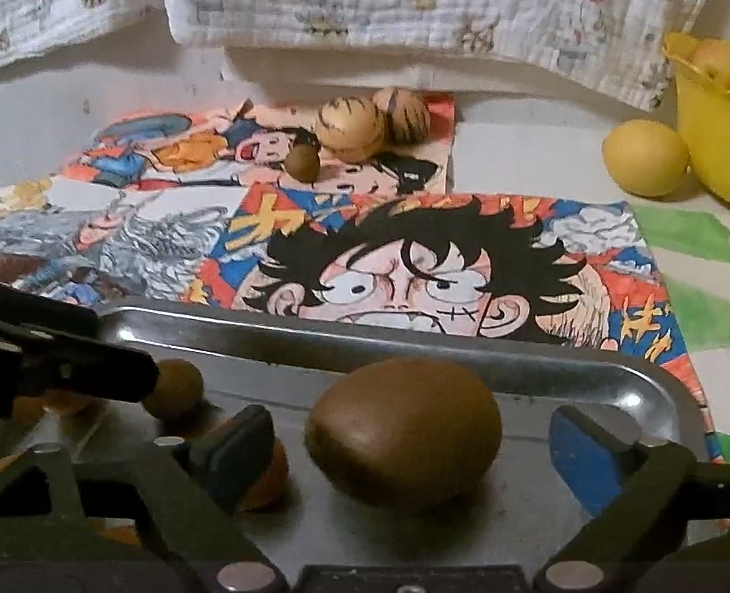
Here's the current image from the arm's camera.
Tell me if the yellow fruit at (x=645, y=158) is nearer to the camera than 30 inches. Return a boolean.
true
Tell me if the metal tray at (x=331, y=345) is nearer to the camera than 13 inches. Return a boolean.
true
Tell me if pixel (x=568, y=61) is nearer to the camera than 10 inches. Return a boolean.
false
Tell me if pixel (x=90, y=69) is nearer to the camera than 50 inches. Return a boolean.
true
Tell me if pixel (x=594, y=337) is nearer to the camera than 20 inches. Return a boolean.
true
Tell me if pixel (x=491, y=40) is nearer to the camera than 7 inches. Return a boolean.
false
